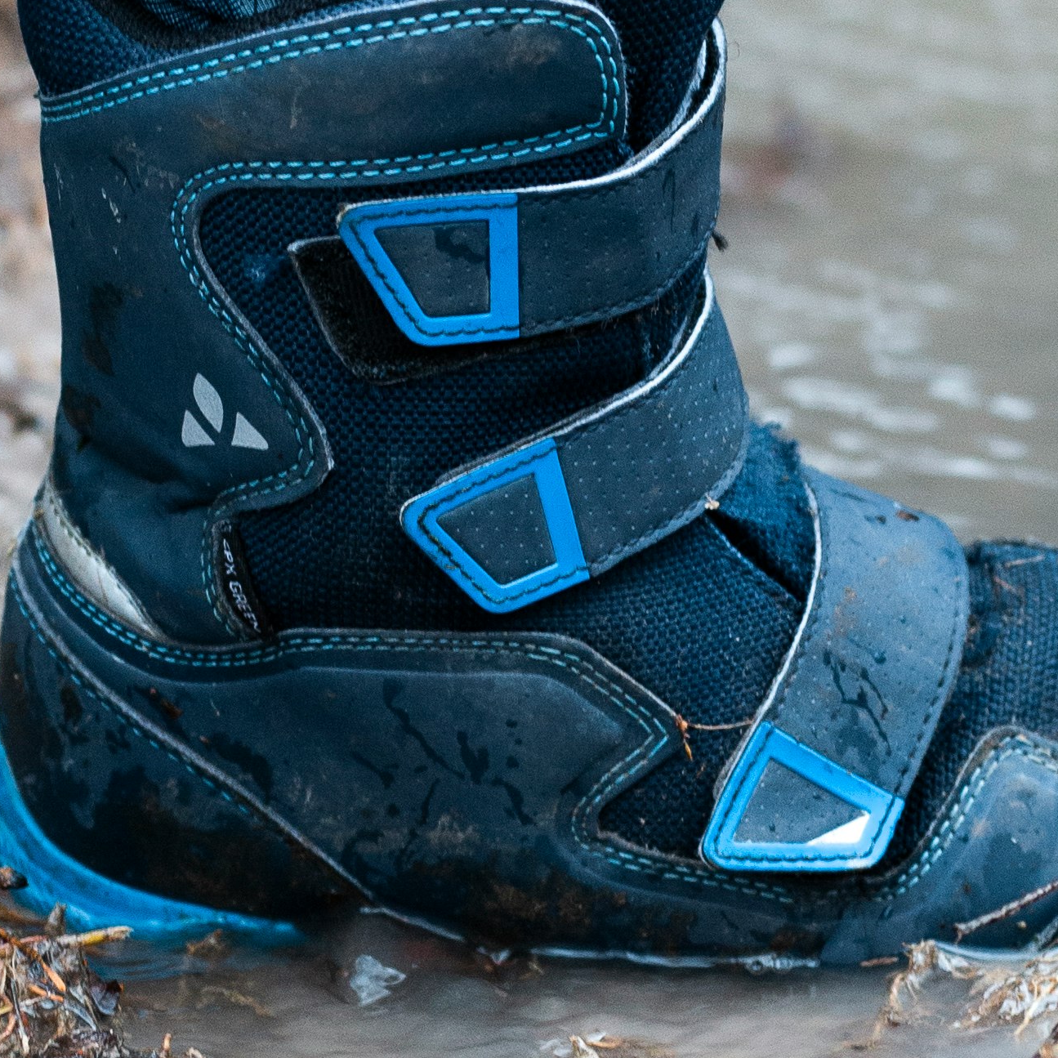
width of the boot velcro strap at [850, 693]? (in inches)
approximately 1.1 in

Camera distance of the boot sole at [64, 872]? (in inches)
approximately 34.1 in

